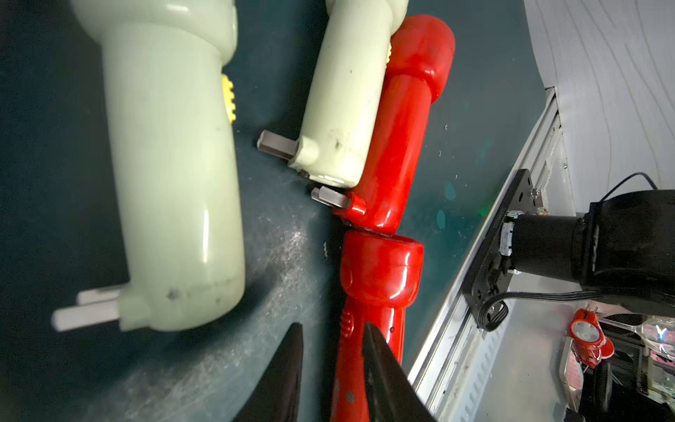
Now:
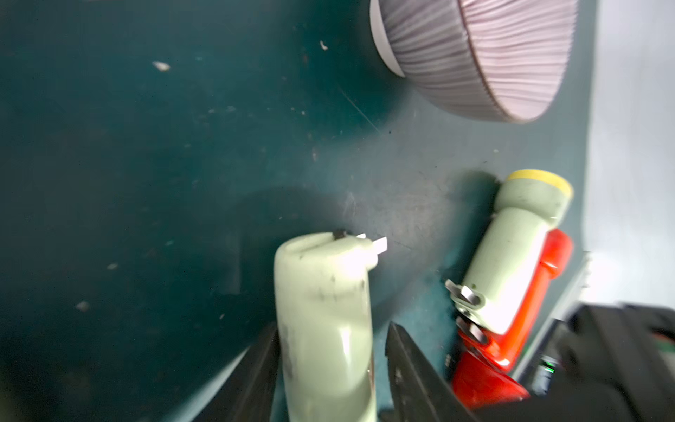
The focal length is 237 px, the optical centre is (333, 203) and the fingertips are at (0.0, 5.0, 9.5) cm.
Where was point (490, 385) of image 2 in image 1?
[367, 256]
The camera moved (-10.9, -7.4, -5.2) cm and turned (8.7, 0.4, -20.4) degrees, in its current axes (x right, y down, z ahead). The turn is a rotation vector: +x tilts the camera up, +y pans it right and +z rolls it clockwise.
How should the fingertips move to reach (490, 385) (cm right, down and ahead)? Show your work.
Same point in image 1: (367, 256)
Lens distortion: small
Corrected for the turn = (367, 256) rotated by (-8.7, -0.4, 20.4) degrees = (339, 303)
Shift in x = 339 - 490 = -151 px
Pixels from centre = 339 - 333 = 6 px
Depth = (focal length * move right - pixels from centre * move ahead) / shift = (237 * (-10.9) - 6 * (-5.2)) / (-151) = (-2583.3 - (-31.2)) / (-151) = -2552.1 / (-151) = 16.9 cm
Right of the camera ~ 11.2 cm
Down from the camera ~ 12.2 cm
From the fingertips = (right, down, depth) - fingertips = (11.2, 12.2, 16.9) - (0.0, 5.0, 9.5) = (11.2, 7.2, 7.4) cm
Between the fingers? no
